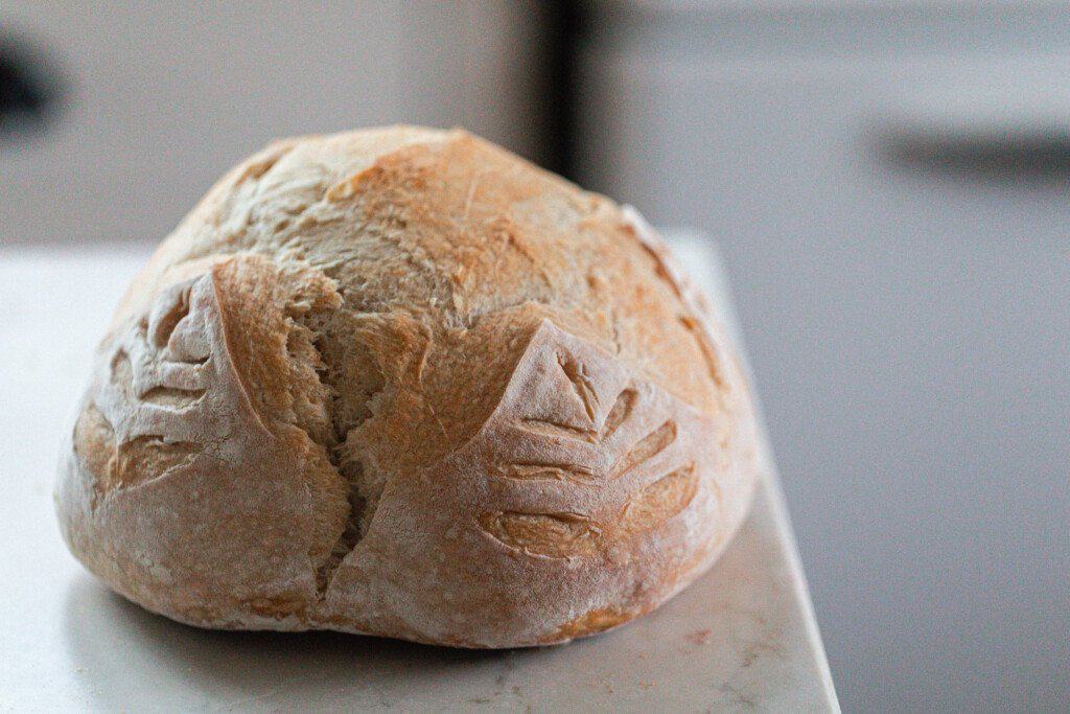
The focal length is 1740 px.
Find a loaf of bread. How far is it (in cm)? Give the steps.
Position in the image: (409, 406)
Edge pixels: (83, 406), (746, 400)
Size in the image = √((746 − 83)² + (406 − 400)²) = 663 px
Physical size ≈ 21.0 cm
Distance from the camera = focal length × physical size / size in the image = 1740 × 21.0 / 663 = 55.1 cm
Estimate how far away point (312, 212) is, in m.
0.582
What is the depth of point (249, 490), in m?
0.537
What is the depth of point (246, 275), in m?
0.563
